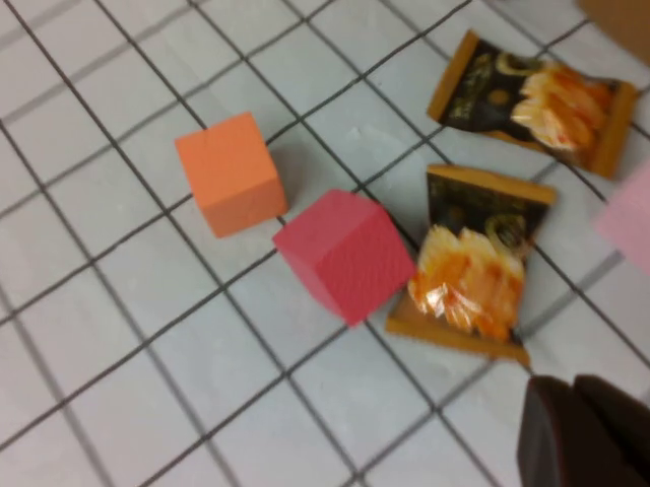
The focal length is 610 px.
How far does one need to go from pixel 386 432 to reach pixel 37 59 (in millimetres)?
250

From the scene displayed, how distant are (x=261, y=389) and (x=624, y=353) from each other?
0.145m

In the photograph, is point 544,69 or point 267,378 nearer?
point 267,378

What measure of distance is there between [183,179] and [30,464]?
0.438ft

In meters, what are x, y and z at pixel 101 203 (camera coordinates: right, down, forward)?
(-0.098, -0.022, 0.280)

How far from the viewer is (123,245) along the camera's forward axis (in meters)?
0.272

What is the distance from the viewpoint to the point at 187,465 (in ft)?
0.772

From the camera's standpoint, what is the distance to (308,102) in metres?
0.296

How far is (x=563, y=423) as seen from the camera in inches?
3.76

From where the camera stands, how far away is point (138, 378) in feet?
0.816

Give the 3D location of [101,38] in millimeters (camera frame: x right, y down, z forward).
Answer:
(-110, -109, 316)

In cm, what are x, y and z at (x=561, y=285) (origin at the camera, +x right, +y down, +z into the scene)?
(10.2, 1.4, 25.7)

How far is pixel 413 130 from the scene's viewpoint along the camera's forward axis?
288mm

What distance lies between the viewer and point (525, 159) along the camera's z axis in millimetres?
279

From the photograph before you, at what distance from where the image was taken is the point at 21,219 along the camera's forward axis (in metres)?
0.279

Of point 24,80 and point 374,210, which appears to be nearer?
point 374,210

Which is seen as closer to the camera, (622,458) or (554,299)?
(622,458)

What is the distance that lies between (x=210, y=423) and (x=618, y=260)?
181mm

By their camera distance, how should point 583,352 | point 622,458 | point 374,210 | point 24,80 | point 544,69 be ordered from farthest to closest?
point 24,80 → point 544,69 → point 583,352 → point 374,210 → point 622,458

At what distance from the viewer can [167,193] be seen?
28.1 centimetres

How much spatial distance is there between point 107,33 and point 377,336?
20.8 centimetres

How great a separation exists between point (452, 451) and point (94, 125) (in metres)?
0.219

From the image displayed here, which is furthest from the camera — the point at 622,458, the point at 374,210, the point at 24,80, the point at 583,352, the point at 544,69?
the point at 24,80
